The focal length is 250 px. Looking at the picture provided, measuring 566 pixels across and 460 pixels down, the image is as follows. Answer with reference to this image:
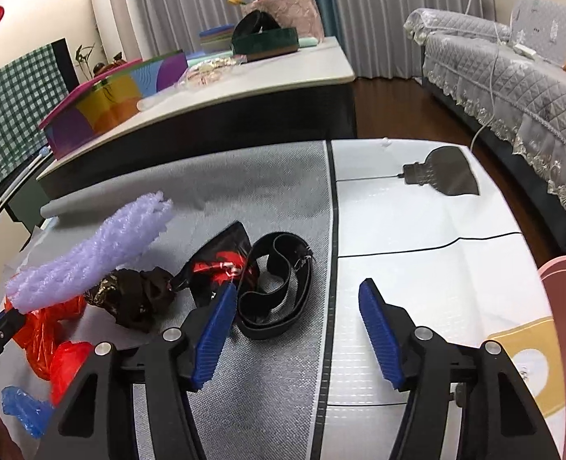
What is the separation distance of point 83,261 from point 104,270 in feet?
0.049

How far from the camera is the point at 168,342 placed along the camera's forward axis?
71 mm

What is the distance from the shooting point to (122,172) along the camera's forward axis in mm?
265

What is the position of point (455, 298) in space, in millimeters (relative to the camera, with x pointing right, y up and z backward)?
(98, -40, -116)

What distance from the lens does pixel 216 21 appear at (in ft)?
4.745

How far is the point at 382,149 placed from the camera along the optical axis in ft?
0.611

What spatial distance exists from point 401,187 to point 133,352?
0.198 meters

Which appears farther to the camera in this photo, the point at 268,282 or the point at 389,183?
the point at 389,183

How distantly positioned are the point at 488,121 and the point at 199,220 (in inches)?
35.95

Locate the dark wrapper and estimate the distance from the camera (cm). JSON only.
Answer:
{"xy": [132, 296], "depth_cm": 13.7}

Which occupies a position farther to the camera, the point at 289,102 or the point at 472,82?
the point at 472,82

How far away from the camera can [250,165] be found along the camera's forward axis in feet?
0.679

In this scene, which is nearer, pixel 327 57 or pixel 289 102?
pixel 289 102

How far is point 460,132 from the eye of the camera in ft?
2.722

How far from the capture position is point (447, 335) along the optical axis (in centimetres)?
10.5

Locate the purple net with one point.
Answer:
[91, 255]

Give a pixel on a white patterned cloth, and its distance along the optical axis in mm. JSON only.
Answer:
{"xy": [420, 242], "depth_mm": 149}

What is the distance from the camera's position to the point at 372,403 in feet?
0.316

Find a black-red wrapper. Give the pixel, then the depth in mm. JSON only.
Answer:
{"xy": [219, 263], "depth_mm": 156}

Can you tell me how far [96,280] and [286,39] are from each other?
51.0cm

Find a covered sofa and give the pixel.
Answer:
[544, 90]

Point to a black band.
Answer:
[276, 283]

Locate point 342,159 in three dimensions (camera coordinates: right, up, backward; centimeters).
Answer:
(4.7, 5.6, -19.1)
